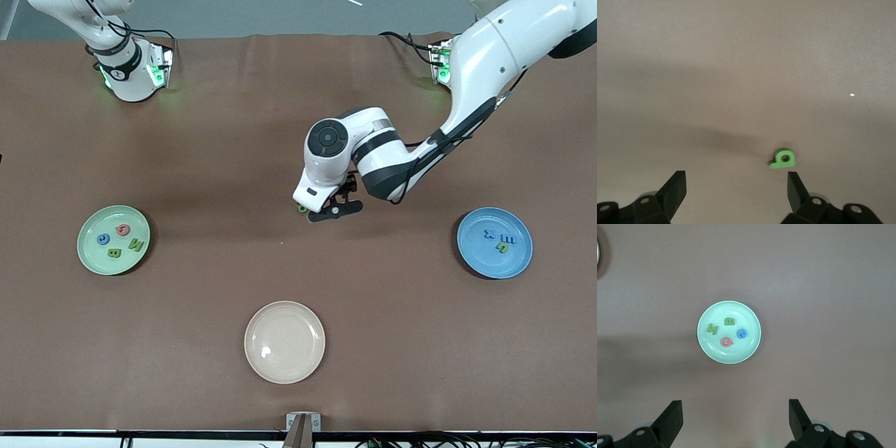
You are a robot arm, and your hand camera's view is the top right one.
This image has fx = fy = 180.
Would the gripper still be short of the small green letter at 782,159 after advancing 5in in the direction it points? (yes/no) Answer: No
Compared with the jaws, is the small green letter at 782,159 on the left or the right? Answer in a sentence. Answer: The small green letter at 782,159 is positioned to the gripper's right.
